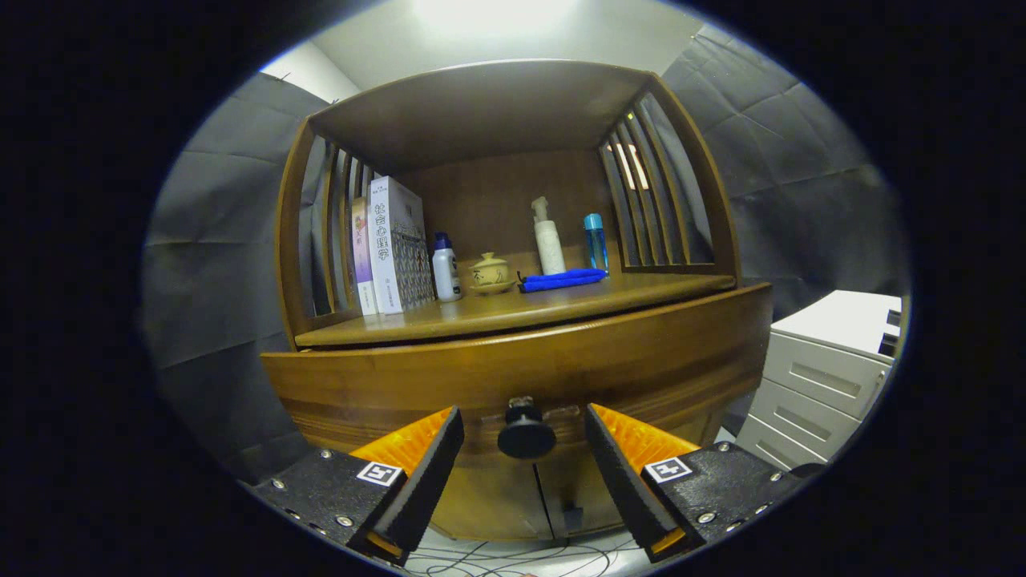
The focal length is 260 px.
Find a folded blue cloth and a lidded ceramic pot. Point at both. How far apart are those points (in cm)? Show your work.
Folded blue cloth: pixel (563, 279), depth ≈ 40.2 cm
Lidded ceramic pot: pixel (490, 272), depth ≈ 43.4 cm
Gap across the image ≈ 11.6 cm
Depth gap = 43.4 − 40.2 = 3.2 cm
Total distance = √(gap across the image² + depth gap²) = √(11.6² + 3.2²) = 12.0 cm
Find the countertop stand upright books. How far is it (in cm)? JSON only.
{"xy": [389, 244], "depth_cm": 34.1}
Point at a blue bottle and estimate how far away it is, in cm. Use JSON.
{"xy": [595, 240], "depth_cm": 45.7}
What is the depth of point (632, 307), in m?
0.228
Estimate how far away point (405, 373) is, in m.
0.166
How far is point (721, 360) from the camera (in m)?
0.175
